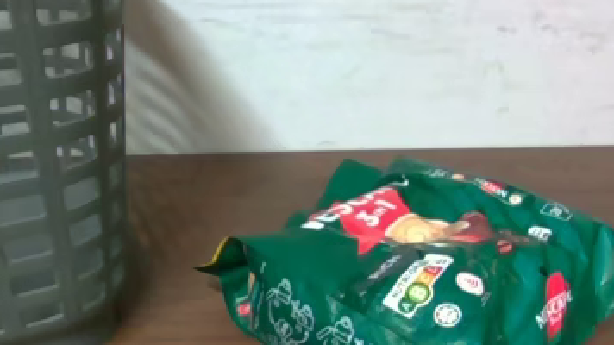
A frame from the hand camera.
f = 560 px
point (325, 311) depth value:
11.8 inches
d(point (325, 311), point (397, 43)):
14.8 inches
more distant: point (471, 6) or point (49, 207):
point (471, 6)
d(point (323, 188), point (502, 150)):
9.0 inches
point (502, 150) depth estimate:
25.8 inches
